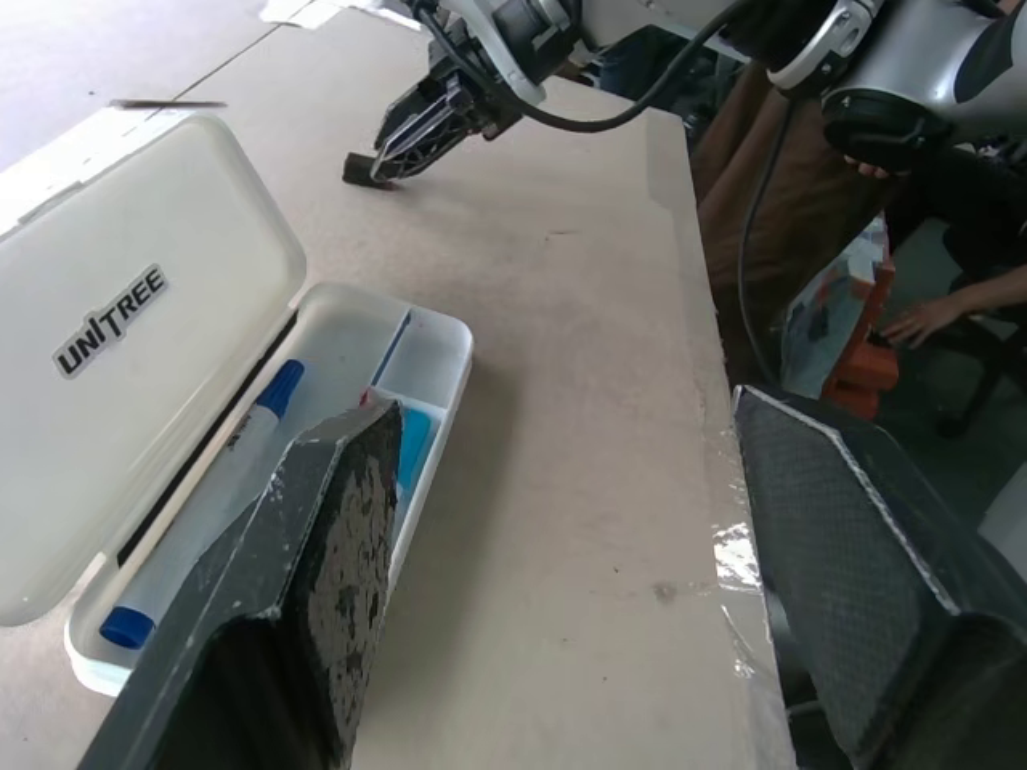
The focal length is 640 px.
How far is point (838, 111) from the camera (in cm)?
32.3
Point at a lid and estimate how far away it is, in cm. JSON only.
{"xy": [151, 279], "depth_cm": 22.4}
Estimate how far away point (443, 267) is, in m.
0.364
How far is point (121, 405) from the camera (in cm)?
20.5
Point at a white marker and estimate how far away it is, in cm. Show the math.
Location: (230, 485)
Edges: (120, 646), (290, 399)
Size in the image = √((290 - 120)² + (646 - 399)²) = 300 px
True size ≈ 10.7 cm
Depth = focal length × true size / size in the image = 640 × 10.7 / 300 = 22.8 cm
